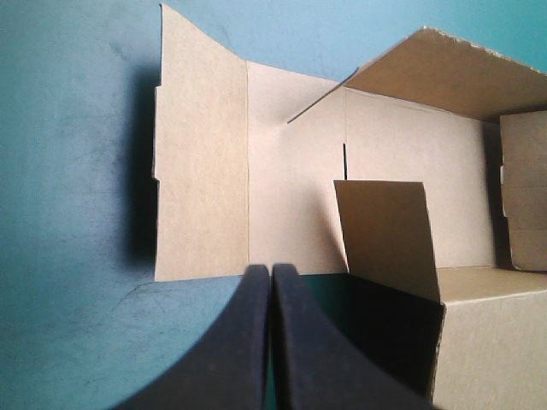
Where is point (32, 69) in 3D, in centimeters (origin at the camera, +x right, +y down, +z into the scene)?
(-15.7, -7.5, 28.2)

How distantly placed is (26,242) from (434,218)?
343mm

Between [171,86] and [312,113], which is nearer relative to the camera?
[171,86]

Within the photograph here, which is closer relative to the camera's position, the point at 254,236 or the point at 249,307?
the point at 249,307

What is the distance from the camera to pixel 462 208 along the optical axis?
431 mm

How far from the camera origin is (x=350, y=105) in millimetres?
374

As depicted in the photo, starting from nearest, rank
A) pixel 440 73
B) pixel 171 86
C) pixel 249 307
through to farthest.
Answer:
pixel 249 307, pixel 171 86, pixel 440 73

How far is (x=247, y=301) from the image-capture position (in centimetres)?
9.3

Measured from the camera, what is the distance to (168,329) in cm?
30.3

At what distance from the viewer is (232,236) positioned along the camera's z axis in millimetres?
294

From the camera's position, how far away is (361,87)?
0.38 m

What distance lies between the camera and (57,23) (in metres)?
0.29

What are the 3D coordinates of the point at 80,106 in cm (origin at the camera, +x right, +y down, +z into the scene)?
(-13.1, -5.3, 29.4)

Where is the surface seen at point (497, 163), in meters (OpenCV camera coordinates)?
(0.247, -0.022, 0.466)

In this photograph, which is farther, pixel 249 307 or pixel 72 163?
pixel 72 163

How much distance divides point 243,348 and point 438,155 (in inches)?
15.49

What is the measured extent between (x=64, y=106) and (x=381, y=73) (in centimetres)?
24.0

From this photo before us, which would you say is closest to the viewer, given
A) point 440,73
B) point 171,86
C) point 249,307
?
point 249,307

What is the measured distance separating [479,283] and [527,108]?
7.40 inches

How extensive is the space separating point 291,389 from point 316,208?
0.923ft

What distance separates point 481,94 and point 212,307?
301 millimetres

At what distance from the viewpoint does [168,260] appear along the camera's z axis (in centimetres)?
23.8

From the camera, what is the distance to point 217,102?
29.0 centimetres
